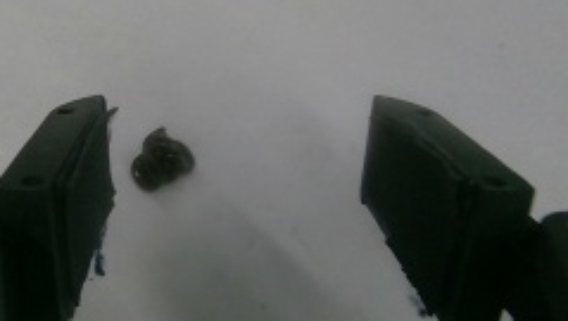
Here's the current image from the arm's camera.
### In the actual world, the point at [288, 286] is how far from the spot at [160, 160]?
My estimate is 45mm.

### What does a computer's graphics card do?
It processes and produces the images that are shown on the screen.

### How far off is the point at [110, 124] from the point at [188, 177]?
Just about 27mm.

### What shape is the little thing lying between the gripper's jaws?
Lumpy and rounded, with a pointed tip

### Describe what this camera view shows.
Two dark gripper jaws stand open on either side of a plain, pale surface. A small, dark, shiny object lies between them, nearer the left jaw. The rest of the surface looks mostly empty, with a few faint marks and soft shadows.

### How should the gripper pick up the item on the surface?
Center it between the jaws, then close gently

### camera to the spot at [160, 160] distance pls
It's 133mm away.

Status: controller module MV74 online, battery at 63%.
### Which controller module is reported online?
The controller module reported online is MV74.

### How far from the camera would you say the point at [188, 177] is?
The point at [188, 177] sits about 137mm away.

